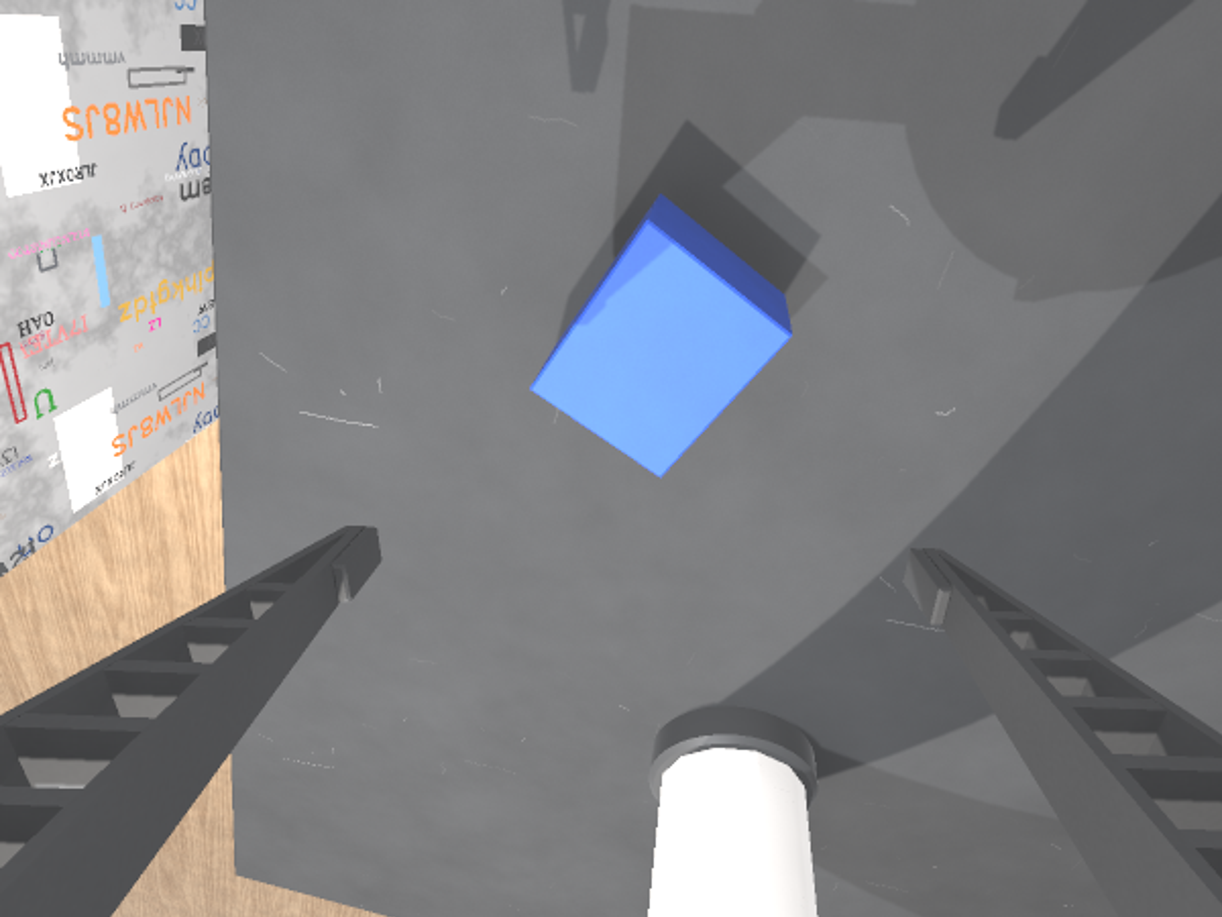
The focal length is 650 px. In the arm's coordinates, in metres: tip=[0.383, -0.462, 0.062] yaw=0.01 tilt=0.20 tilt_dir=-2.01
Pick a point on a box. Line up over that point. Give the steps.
Box: pixel (664, 339)
Where the gripper would land: (676, 370)
Gap right in the picture ≈ -0.005 m
Gap up in the picture ≈ 0.009 m
Picture right, in the arm's axes = (cos(yaw), sin(yaw)) = (cos(0.01), sin(0.01)) = (1.000, 0.010)
Picture up, in the arm's axes = (-sin(yaw), cos(yaw)) = (-0.010, 1.000)
Move = gap right × picture right + gap up × picture up = -0.005 × (1.000, 0.010) + 0.009 × (-0.010, 1.000) = (-0.005, 0.009) m
Target = tip + move = (0.383, -0.462) + (-0.005, 0.009) = (0.378, -0.453) m
Distance to move = √((-0.005)² + 0.009²) = 0.010 m
Already lined up (within 0.02 m)? 0.010 < 0.02, so yes
